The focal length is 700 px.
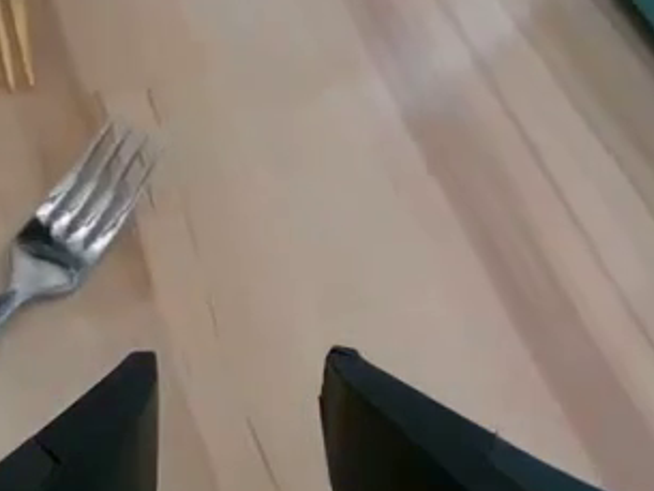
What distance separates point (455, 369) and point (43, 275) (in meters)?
0.121

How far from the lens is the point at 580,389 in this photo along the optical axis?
9.07 inches

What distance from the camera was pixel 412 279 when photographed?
0.223 m

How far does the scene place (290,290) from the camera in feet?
0.663

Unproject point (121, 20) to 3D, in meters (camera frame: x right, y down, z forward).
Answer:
(-0.069, -0.076, 0.226)

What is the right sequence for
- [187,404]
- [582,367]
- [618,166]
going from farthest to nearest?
1. [618,166]
2. [582,367]
3. [187,404]

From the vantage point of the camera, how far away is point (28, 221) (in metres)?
0.173

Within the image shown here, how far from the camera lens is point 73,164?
0.191 m

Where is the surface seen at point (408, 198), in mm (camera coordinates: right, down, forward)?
(25, -16, 240)

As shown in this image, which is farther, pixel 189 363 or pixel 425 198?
pixel 425 198

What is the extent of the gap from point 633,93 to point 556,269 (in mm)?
117

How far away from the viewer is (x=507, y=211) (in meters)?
0.257

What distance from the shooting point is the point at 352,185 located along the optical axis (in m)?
0.233

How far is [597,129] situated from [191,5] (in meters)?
0.169

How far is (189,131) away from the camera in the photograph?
0.215m

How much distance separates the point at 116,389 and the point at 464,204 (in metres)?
0.183

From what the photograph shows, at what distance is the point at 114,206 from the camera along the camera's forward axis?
0.189 meters

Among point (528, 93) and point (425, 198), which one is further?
point (528, 93)

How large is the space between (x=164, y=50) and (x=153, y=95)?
0.068 ft

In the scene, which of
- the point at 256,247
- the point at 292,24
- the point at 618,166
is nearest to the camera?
the point at 256,247

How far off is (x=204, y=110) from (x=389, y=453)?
0.162 meters

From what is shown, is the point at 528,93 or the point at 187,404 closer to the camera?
the point at 187,404

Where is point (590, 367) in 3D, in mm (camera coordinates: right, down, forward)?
(80, 38, 236)
